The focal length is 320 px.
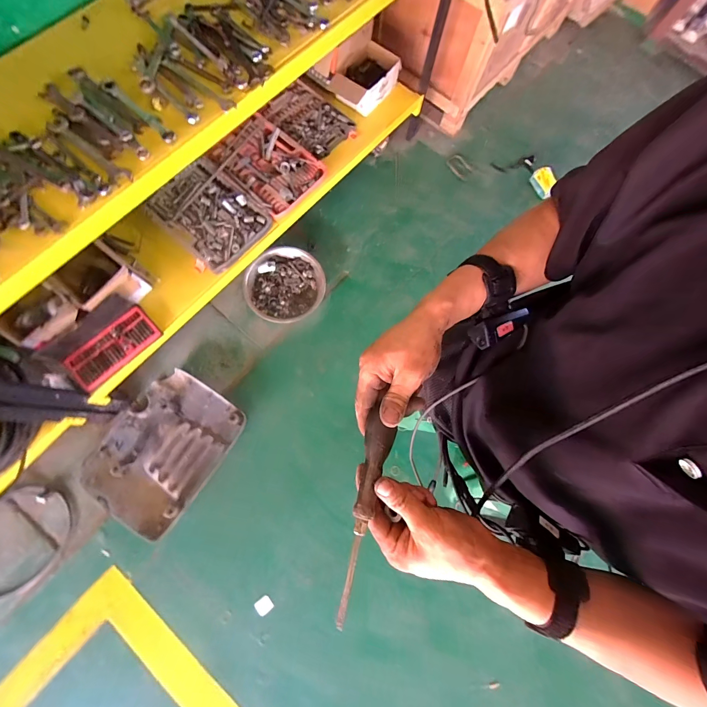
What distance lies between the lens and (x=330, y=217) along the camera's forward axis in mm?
1570

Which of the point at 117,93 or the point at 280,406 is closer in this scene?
the point at 117,93

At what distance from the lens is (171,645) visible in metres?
1.14

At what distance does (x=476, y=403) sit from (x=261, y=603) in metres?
1.21

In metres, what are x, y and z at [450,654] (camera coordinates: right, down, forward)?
(0.351, 1.093, 1.167)

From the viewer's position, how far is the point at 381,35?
146.5cm

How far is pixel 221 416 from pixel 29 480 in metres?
0.71

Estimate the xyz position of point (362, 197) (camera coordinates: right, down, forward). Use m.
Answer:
(0.047, -0.786, 1.620)

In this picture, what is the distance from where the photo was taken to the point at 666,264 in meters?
0.21

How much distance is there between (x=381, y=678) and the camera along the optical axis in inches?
43.66

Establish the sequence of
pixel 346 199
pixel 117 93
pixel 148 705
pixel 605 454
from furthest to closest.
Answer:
pixel 346 199 → pixel 148 705 → pixel 117 93 → pixel 605 454

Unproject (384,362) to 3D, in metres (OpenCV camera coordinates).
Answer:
(0.031, 0.009, 0.321)

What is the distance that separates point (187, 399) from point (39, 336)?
498mm

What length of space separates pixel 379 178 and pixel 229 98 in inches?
40.38

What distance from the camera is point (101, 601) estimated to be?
45.64 inches

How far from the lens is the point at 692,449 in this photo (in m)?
0.19

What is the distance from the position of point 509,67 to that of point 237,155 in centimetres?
152.0

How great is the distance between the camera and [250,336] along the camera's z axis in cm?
146.7

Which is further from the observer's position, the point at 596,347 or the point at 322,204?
the point at 322,204

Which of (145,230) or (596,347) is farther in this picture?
(145,230)

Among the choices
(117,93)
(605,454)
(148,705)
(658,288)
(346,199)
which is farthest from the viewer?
(346,199)

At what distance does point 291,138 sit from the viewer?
133.0 cm

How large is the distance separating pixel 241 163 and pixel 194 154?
602 millimetres
